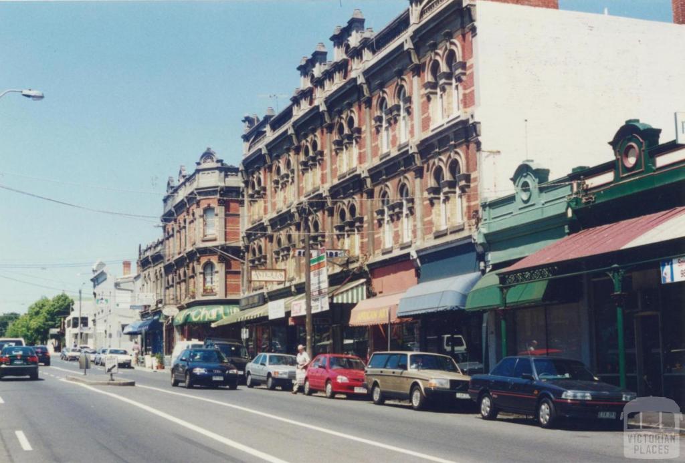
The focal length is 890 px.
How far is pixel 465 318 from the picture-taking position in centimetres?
3023

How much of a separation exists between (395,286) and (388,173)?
4532 mm

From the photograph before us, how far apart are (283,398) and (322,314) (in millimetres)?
13474

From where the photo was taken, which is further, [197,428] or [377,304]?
[377,304]

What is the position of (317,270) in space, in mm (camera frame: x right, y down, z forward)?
(-1014, 1595, 36000)

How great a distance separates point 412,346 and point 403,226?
462 cm

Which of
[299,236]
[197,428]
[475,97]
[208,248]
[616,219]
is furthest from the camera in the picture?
[208,248]

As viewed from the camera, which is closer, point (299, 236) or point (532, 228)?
point (532, 228)

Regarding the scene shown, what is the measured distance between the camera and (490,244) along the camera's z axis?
2831 cm

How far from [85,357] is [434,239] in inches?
706

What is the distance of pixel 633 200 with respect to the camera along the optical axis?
22359 mm

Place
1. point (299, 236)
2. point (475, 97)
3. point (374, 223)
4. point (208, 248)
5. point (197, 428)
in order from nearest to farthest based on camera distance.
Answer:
point (197, 428) < point (475, 97) < point (374, 223) < point (299, 236) < point (208, 248)

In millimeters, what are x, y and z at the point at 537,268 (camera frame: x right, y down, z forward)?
(4944, 950, 22578)

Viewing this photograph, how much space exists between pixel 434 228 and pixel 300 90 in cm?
1586

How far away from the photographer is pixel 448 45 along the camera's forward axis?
102ft

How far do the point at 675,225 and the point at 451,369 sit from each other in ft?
24.6

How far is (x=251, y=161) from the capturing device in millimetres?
53219

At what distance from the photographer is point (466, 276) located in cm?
2916

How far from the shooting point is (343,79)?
4012cm

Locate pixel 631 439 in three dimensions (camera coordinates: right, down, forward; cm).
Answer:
(512, 369, 1578)

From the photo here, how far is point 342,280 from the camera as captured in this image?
39656mm

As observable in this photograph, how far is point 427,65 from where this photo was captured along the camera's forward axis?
32344 mm

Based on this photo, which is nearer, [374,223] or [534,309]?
[534,309]
